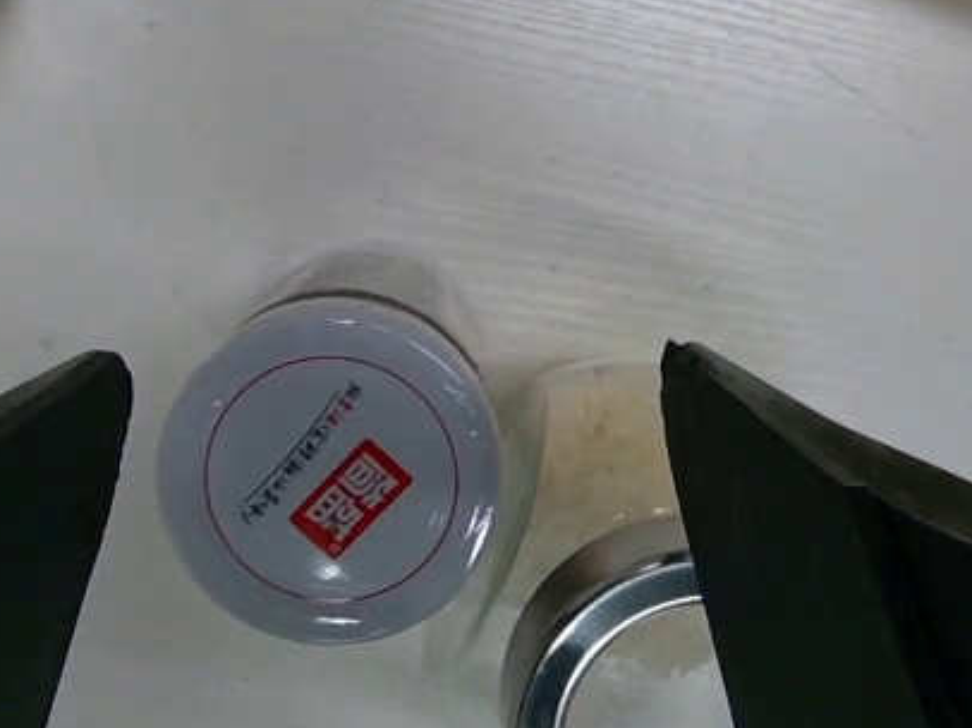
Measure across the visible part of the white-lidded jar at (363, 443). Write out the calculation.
Actual size ≈ 5.6 cm
Edge pixels: (165, 512), (486, 401)
Size in the image = √((486 − 165)² + (512 − 401)²) = 340 px
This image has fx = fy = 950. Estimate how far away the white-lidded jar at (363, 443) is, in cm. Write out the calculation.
Distance from the camera = focal length × actual size ÷ size in the image = 950 × 5.6 ÷ 340 = 15.6 cm
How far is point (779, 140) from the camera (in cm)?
25.2
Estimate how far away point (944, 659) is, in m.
0.068
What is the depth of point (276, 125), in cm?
25.1
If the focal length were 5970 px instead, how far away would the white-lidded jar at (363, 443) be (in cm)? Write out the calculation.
Distance from the camera = focal length × actual size ÷ size in the image = 5970 × 5.6 ÷ 340 = 98.3 cm
